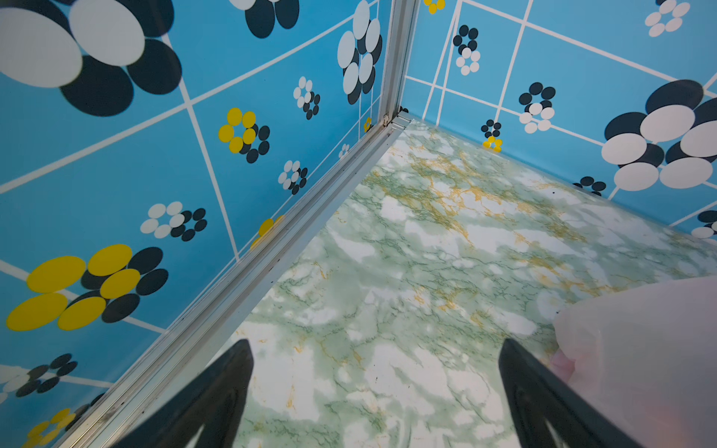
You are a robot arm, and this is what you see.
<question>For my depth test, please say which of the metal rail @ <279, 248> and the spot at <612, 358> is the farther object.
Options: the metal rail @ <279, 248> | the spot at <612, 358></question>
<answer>the metal rail @ <279, 248></answer>
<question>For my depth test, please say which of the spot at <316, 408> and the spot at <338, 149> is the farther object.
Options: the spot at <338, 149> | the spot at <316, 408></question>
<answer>the spot at <338, 149></answer>
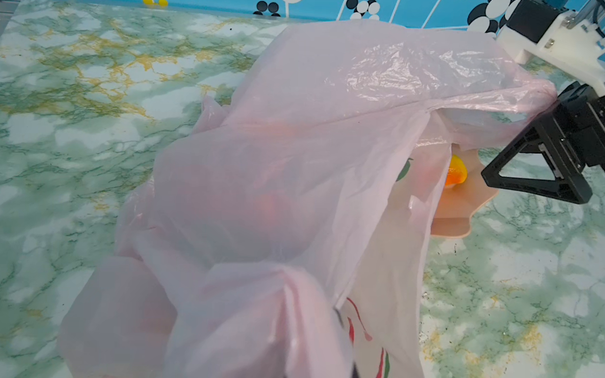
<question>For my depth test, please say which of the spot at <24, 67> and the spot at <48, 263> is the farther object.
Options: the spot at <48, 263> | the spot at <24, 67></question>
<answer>the spot at <24, 67></answer>
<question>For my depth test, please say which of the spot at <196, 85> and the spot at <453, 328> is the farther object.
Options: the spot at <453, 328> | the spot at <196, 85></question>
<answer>the spot at <196, 85></answer>
